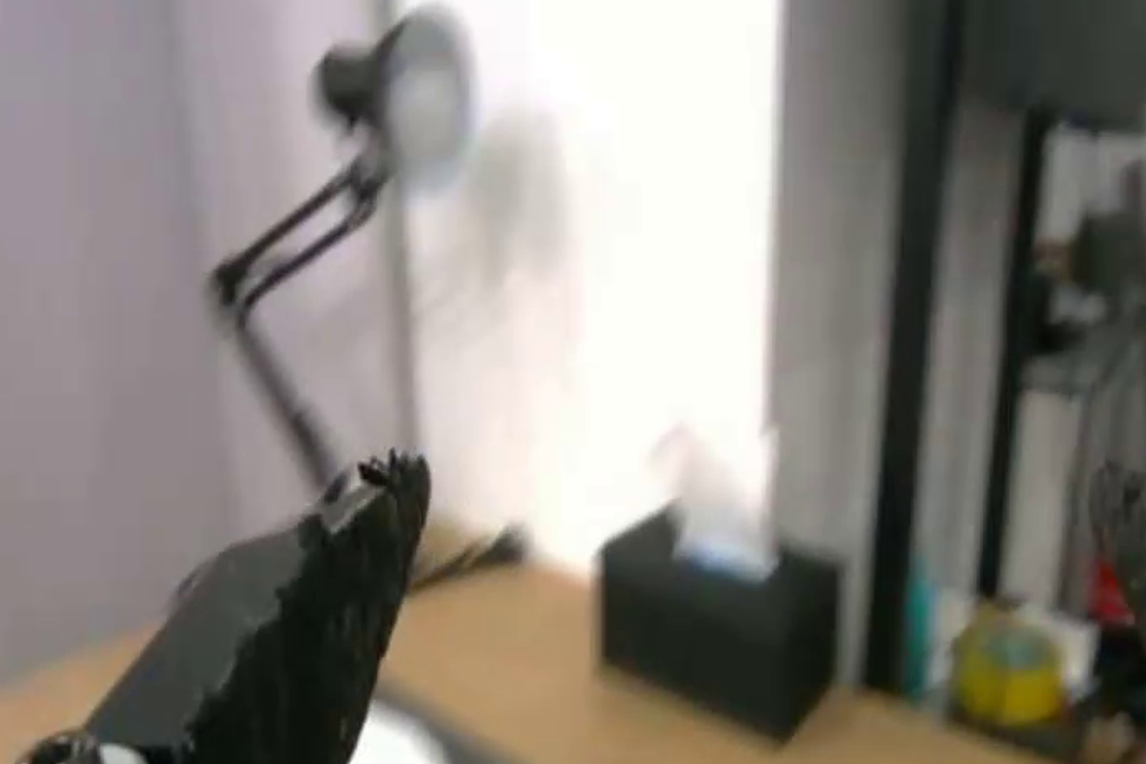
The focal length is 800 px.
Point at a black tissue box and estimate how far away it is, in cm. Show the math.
Pixel: (733, 644)
Endpoints: (599, 589), (833, 659)
Apparent span = sqrt((833 - 599)^2 + (659 - 589)^2) = 244 px
Actual span: about 21.5 cm
Depth = focal length * actual span / apparent span = 800 * 21.5 / 244 = 70.5 cm
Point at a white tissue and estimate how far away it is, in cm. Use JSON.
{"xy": [718, 471], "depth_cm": 69.9}
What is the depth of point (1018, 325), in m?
1.281
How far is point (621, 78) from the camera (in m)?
0.778
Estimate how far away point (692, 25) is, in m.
0.725
